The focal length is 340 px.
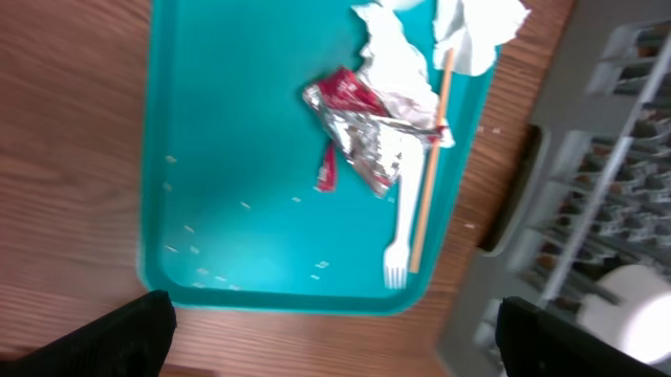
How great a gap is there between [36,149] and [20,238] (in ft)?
0.278

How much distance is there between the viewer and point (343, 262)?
1.221 feet

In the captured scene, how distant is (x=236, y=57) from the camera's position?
29.1cm

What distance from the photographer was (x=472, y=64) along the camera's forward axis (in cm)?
30.0

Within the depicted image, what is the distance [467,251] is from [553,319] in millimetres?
355

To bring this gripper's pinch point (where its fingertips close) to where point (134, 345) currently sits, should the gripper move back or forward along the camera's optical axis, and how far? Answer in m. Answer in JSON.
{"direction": "back", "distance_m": 0.018}

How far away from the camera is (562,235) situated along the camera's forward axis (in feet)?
1.035

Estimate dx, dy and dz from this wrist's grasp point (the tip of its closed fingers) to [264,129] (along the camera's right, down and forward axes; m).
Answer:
(-0.066, -0.089, 0.218)

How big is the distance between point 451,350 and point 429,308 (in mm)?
57

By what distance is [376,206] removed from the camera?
1.182 ft

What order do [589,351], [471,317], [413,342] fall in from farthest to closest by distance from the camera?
[413,342] → [471,317] → [589,351]

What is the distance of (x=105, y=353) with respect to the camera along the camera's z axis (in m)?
0.068

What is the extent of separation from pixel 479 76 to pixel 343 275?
250mm

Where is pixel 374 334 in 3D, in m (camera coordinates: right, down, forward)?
(0.047, 0.180, 0.421)

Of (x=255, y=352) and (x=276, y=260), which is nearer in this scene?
(x=276, y=260)

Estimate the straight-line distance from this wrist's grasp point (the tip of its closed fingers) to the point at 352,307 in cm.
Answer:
30.4

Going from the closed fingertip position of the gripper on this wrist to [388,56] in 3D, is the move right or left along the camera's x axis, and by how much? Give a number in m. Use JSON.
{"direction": "right", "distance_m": 0.045}

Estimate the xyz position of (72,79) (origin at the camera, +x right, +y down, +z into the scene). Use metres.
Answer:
(-0.214, -0.089, 0.272)

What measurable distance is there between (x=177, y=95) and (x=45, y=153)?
12.0 cm

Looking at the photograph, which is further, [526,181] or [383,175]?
[526,181]

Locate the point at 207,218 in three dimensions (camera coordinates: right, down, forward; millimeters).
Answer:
(-125, 28, 326)

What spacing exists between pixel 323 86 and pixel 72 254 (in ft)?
0.914

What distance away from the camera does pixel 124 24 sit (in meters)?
0.269

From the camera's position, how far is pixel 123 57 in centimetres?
27.5

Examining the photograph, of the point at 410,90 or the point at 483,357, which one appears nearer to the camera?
the point at 410,90

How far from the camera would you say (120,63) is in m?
0.276

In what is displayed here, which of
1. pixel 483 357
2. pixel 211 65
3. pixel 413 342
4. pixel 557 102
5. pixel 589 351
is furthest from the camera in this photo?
pixel 413 342
